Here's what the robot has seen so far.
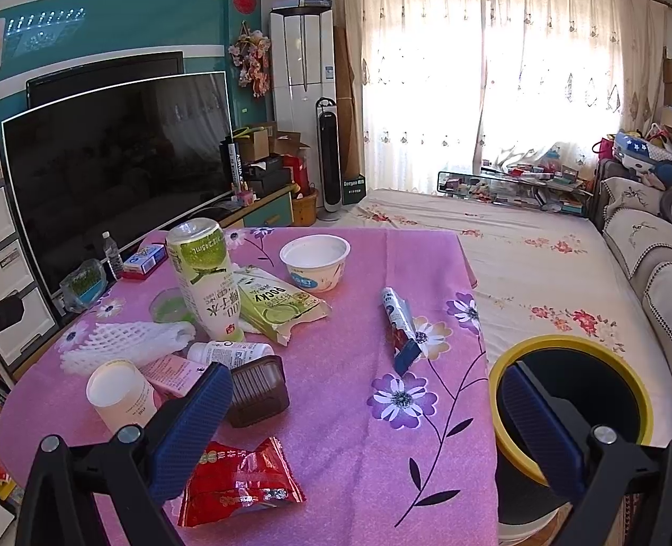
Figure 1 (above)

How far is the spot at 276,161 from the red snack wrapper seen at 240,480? It comes to 2.21 metres.
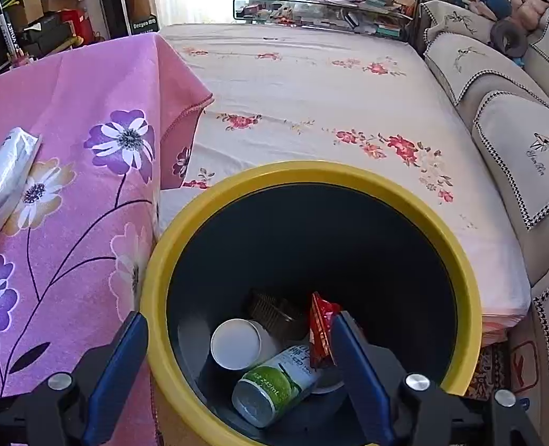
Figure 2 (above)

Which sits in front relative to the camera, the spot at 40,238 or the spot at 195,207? The spot at 40,238 is closer to the camera.
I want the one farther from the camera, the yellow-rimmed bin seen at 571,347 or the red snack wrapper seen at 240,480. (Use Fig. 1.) The yellow-rimmed bin is deeper.
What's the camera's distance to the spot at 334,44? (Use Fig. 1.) Its depth is about 2.27 metres.
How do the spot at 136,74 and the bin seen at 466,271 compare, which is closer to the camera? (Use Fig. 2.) Closer: the bin seen at 466,271
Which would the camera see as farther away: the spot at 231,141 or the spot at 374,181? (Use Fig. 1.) It would be the spot at 374,181.
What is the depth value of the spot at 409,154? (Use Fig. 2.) The camera is 1.06 metres from the spot at 409,154.
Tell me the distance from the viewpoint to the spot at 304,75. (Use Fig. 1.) It's 2.25 metres away.
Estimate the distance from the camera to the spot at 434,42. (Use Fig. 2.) About 1.48 metres.
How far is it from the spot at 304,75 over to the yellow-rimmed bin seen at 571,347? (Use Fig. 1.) I'd say 2.60 metres.
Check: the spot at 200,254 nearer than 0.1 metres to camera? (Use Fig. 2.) no
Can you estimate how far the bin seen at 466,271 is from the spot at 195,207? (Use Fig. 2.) I'd say 0.21 metres.
